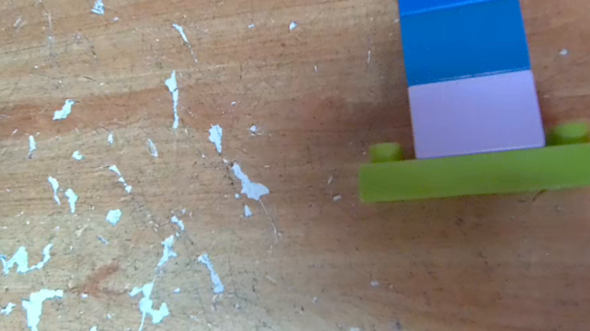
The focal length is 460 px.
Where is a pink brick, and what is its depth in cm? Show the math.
Pixel: (472, 115)
Edge pixels: (412, 121), (539, 108)
Size in pixels = √((539 - 412)² + (121 - 108)²) = 128 px
Physical size ≈ 3.2 cm
Distance = focal length × physical size / size in pixels = 460 × 3.2 / 128 = 11.5 cm
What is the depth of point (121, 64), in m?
0.19
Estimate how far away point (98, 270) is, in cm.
18.0
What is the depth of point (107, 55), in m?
0.20
